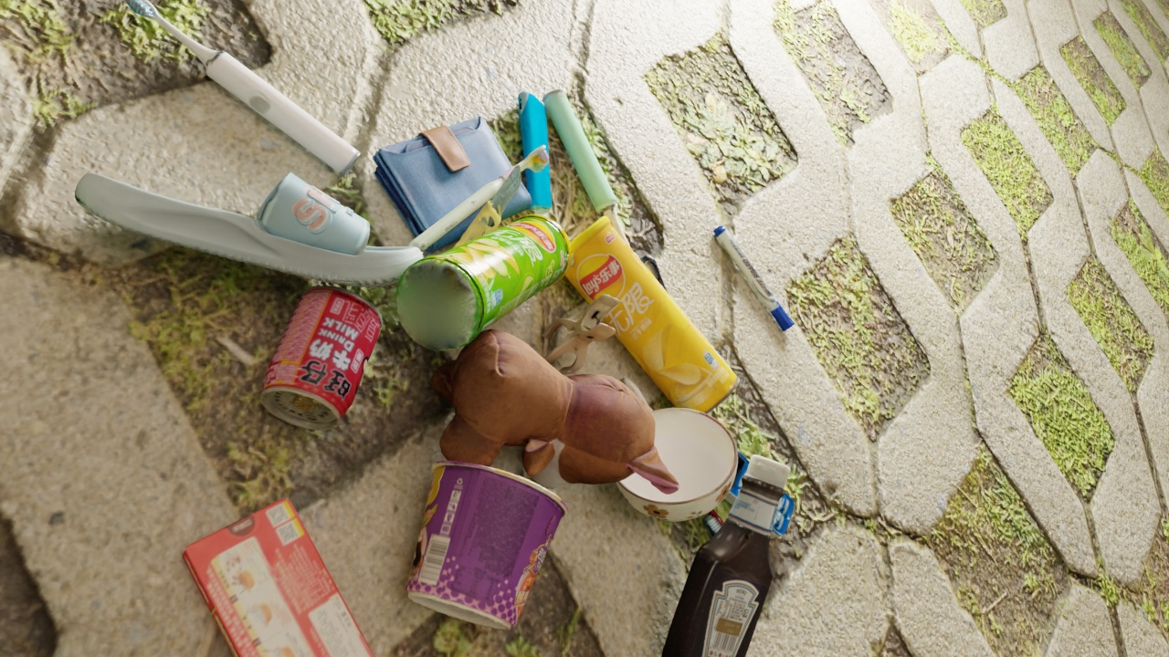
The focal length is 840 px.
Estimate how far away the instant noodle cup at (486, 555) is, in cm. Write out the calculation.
Opposite edges: (505, 471), (460, 619)
Actual span across the view ≈ 11.6 cm
Apparent span = sqrt((505 - 460)^2 + (619 - 471)^2) = 155 px
Distance from the camera = focal length * actual span / apparent span = 840 * 11.6 / 155 = 62.9 cm
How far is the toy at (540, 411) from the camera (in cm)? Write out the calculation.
Opposite edges: (432, 386), (654, 428)
Actual span across the view ≈ 18.8 cm
Apparent span = sqrt((654 - 432)^2 + (428 - 386)^2) = 226 px
Distance from the camera = focal length * actual span / apparent span = 840 * 18.8 / 226 = 69.9 cm
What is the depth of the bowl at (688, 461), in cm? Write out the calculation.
Opposite edges: (707, 414), (655, 518)
Actual span across the view ≈ 10.6 cm
Apparent span = sqrt((707 - 655)^2 + (518 - 414)^2) = 116 px
Distance from the camera = focal length * actual span / apparent span = 840 * 10.6 / 116 = 76.8 cm
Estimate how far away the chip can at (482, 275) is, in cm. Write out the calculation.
Opposite edges: (405, 330), (557, 223)
Actual span across the view ≈ 15.5 cm
Apparent span = sqrt((557 - 405)^2 + (330 - 223)^2) = 186 px
Distance from the camera = focal length * actual span / apparent span = 840 * 15.5 / 186 = 70.0 cm
